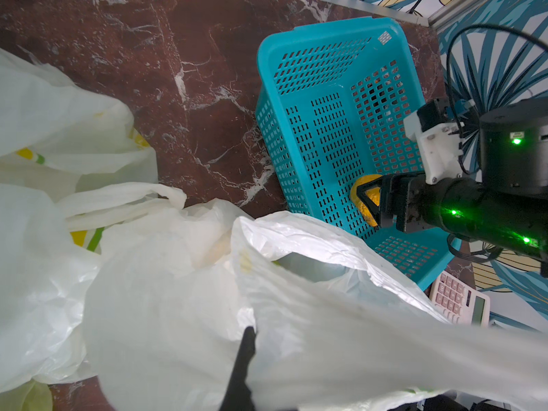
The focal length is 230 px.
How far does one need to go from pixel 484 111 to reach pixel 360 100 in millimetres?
387

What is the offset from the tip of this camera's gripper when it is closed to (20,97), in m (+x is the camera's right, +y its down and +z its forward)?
(-0.114, -0.099, 0.005)

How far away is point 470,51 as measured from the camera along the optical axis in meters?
0.600

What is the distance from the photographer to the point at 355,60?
0.383 metres

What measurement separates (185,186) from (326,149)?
0.810ft

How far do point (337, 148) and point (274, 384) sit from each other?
40.0cm

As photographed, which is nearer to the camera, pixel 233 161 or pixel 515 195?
pixel 515 195

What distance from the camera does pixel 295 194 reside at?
1.033ft

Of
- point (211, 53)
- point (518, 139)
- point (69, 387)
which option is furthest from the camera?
point (211, 53)

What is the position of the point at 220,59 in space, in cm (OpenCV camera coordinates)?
(-7.9, -20.0, 33.0)

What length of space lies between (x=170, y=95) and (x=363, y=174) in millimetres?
354

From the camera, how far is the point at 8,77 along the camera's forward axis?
0.097 metres

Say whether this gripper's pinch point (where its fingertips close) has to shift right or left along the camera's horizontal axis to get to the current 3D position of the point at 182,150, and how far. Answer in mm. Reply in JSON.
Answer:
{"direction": "left", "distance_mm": 115}

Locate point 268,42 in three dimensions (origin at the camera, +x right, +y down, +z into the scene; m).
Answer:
(-0.007, -0.164, 0.247)

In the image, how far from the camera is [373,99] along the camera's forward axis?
421 millimetres

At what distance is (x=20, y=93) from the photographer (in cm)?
10.1

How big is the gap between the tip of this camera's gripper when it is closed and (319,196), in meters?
0.320

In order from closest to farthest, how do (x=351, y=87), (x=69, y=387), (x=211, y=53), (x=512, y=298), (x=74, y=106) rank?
(x=74, y=106) → (x=69, y=387) → (x=211, y=53) → (x=351, y=87) → (x=512, y=298)

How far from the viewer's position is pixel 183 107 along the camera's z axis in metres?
0.301

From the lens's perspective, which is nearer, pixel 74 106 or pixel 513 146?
pixel 74 106

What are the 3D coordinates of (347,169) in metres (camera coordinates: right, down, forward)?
(0.132, -0.062, 0.433)

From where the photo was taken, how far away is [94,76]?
254mm

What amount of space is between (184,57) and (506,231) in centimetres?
40.1

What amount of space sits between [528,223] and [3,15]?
0.536m

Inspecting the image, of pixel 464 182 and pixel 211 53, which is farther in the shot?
pixel 211 53

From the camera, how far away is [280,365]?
0.093 m

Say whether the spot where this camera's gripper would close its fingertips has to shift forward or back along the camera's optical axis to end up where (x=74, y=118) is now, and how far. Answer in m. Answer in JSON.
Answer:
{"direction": "forward", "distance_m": 0.038}
